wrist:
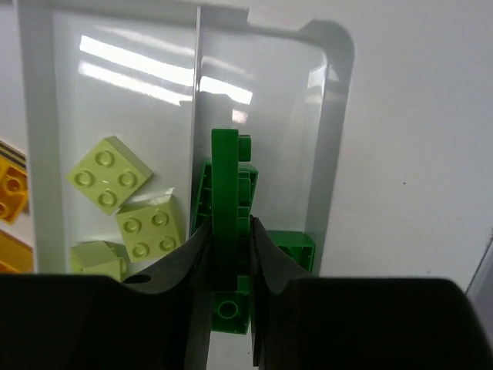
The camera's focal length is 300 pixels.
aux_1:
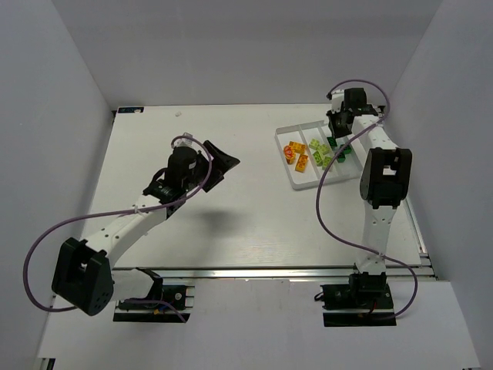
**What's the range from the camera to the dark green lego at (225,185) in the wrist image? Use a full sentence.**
Measured from the camera, the dark green lego at (225,185) in the wrist image is 4.7in away.

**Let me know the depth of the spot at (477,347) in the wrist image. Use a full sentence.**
The depth at the spot at (477,347) in the wrist image is 1.2in.

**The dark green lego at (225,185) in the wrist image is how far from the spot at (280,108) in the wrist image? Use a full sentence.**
The spot at (280,108) in the wrist image and the dark green lego at (225,185) in the wrist image sit about 3.5in from each other.

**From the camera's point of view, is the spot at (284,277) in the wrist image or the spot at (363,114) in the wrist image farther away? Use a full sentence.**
Between the spot at (284,277) in the wrist image and the spot at (363,114) in the wrist image, the one that lies farther from the camera is the spot at (363,114) in the wrist image.

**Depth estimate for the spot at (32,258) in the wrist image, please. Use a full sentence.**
From the lens, the spot at (32,258) in the wrist image is about 7.1in away.

